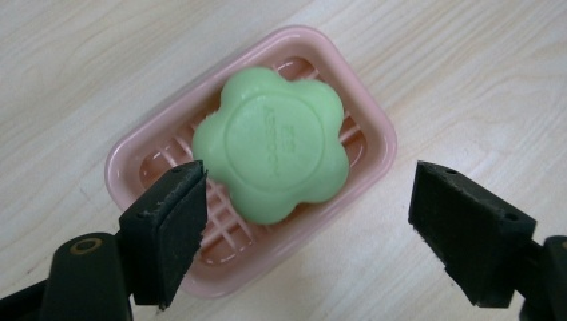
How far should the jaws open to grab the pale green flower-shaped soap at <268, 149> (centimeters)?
5.7 centimeters

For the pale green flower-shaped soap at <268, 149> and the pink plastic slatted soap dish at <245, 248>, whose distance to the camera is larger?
the pink plastic slatted soap dish

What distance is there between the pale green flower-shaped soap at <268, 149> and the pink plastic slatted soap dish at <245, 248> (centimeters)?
5.7 centimeters

